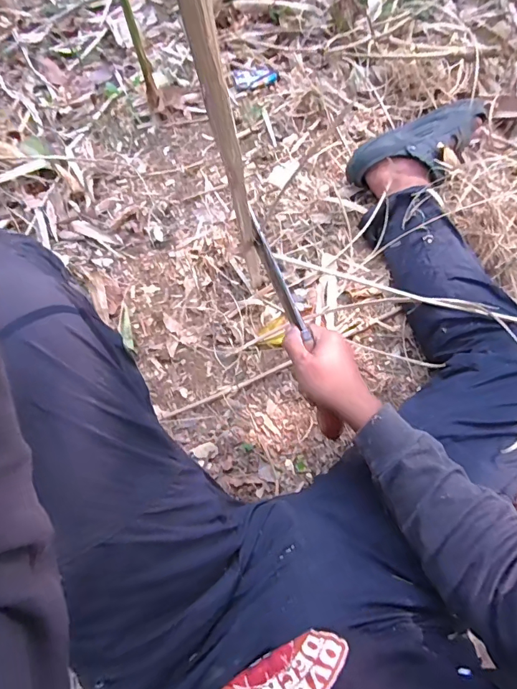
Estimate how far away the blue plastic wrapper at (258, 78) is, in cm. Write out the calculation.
Edges: (233, 80), (279, 76)
Real span ≈ 10.5 cm
Apparent span = sqrt((279 - 233)^2 + (80 - 76)^2) = 46 px
Focal length ≈ 420 px
Depth = focal length * real span / apparent span = 420 * 10.5 / 46 = 95.9 cm
